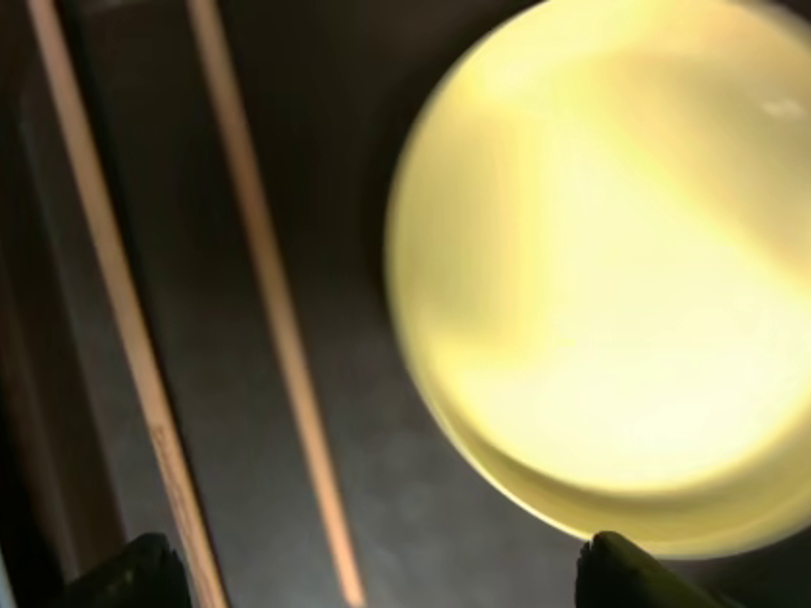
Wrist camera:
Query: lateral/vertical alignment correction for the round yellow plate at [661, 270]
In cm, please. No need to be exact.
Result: right 10cm / up 0cm
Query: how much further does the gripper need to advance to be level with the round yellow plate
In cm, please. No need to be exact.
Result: 14cm
